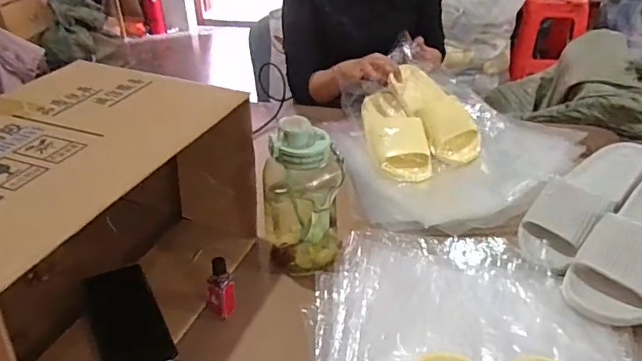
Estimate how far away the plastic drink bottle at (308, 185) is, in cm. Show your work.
Edges: (304, 116), (292, 274)
Real span across the line of sight ≈ 21.7 cm
Apparent span = √((304 - 292)² + (274 - 116)²) = 158 px
Focal length ≈ 520 px
Distance from the camera = focal length · real span / apparent span = 520 · 21.7 / 158 = 71.4 cm
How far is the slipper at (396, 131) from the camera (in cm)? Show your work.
Edges: (379, 91), (404, 182)
Real span across the line of sight ≈ 18.0 cm
Apparent span = √((404 - 379)² + (182 - 91)²) = 94 px
Distance from the camera = focal length · real span / apparent span = 520 · 18.0 / 94 = 99.6 cm
